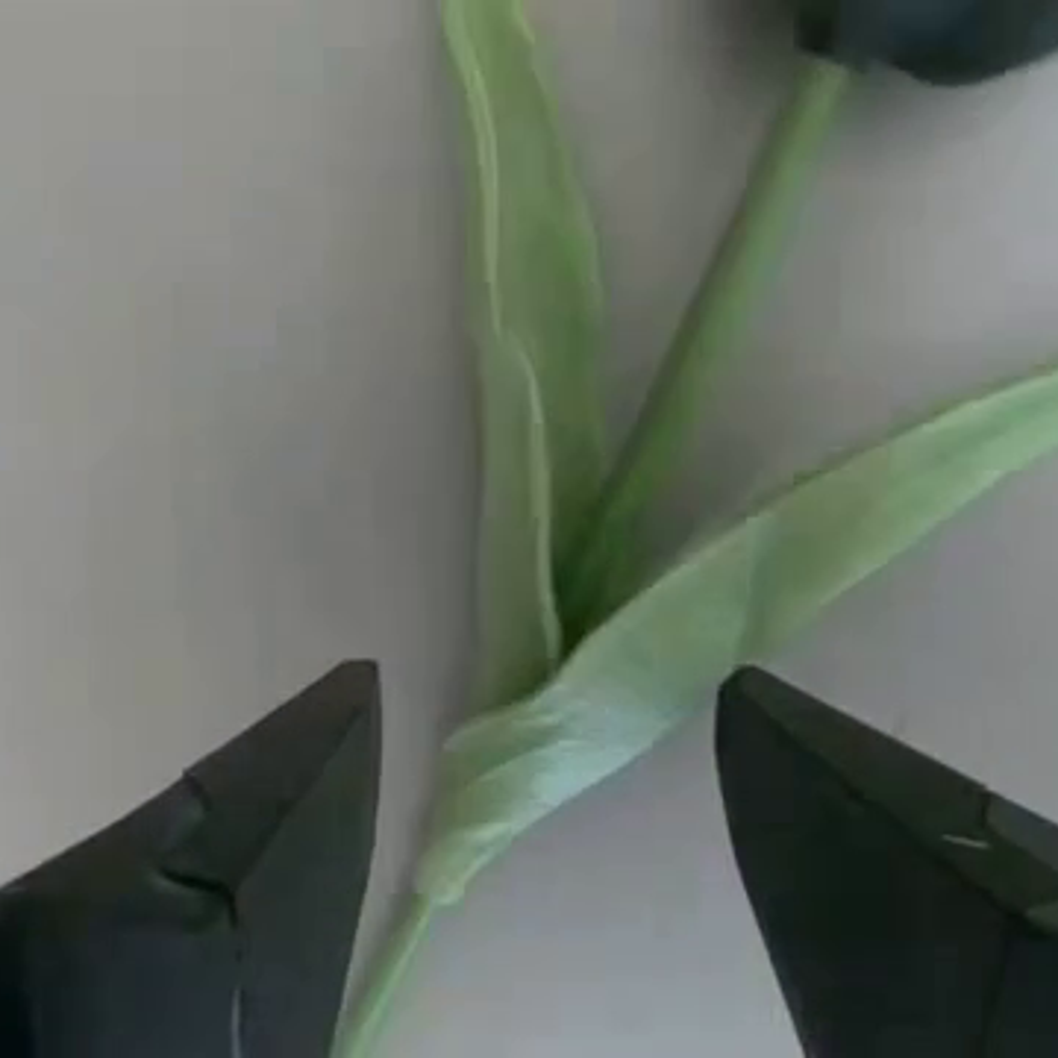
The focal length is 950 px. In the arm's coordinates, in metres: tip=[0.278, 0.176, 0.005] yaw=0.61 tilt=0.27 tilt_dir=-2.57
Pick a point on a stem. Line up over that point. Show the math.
Stem: at (609, 548)
Spot straight below the gripper: (565, 683)
Offset right in the picture ≈ 0.004 m
Offset up in the picture ≈ 0.014 m
Picture right, in the arm's axes = (cos(yaw), sin(yaw)) = (cos(0.61), sin(0.61)) = (0.820, 0.573)
Picture up, in the arm's axes = (-sin(yaw), cos(yaw)) = (-0.573, 0.820)
Move = offset right · picture right + offset up · picture up = 0.004 · (0.820, 0.573) + 0.014 · (-0.573, 0.820) = (-0.005, 0.014) m
Target = tip + move = (0.278, 0.176) + (-0.005, 0.014) = (0.273, 0.190) m
Length of the move = √((-0.005)² + 0.014²) = 0.015 m
Lined up before moving (within 0.02 m)? 0.015 < 0.02, so yes
